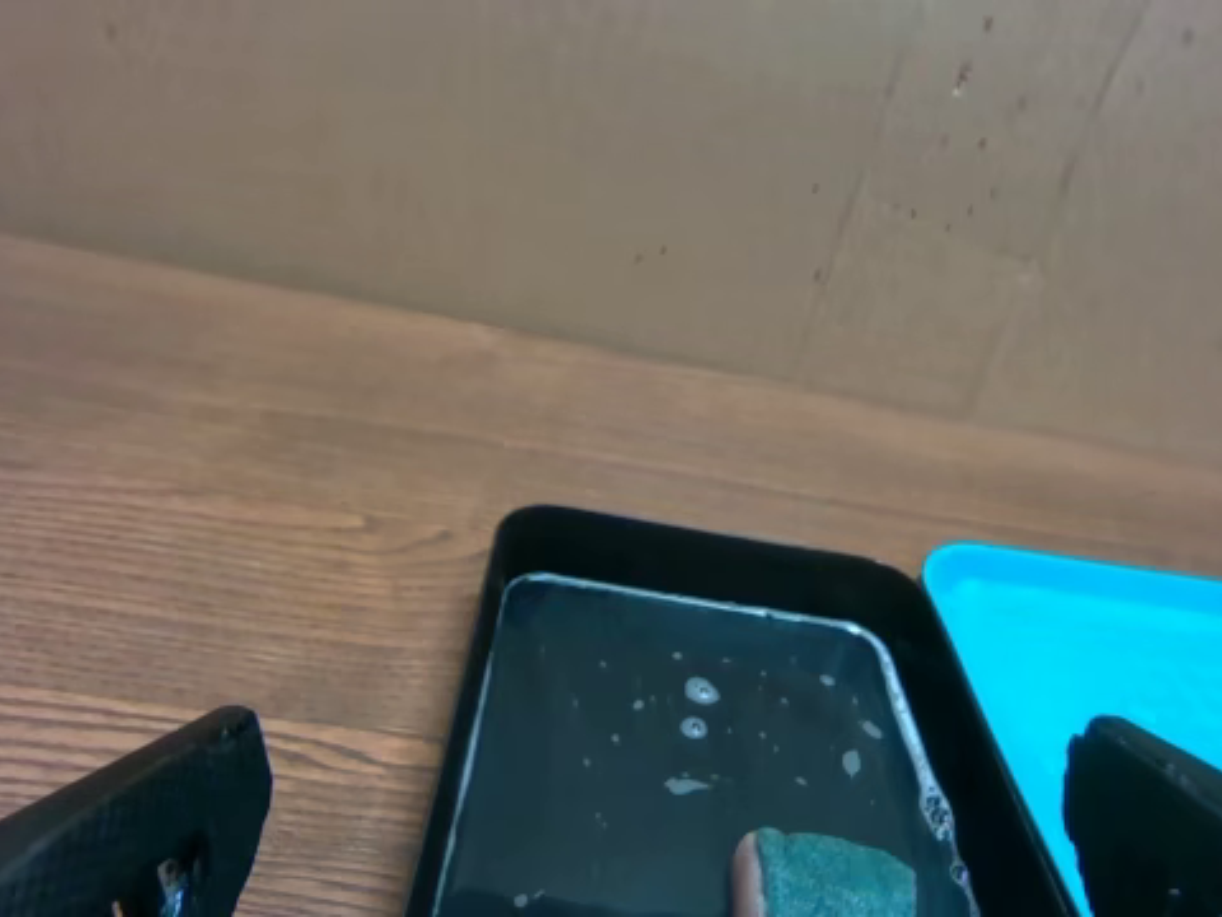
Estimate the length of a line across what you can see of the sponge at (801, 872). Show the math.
Physical size ≈ 5.5 cm
Endpoints: (734, 872), (915, 872)
Apparent size = 915 − 734 = 181 px
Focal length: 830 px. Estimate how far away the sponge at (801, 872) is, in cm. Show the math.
Depth = focal length × physical size ÷ apparent size = 830 × 5.5 ÷ 181 = 25.2 cm
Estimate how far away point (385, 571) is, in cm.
35.3
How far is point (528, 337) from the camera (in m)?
0.591
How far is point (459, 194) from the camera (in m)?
0.558
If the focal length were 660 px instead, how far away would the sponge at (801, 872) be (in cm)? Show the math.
Depth = focal length × physical size ÷ apparent size = 660 × 5.5 ÷ 181 = 20.1 cm
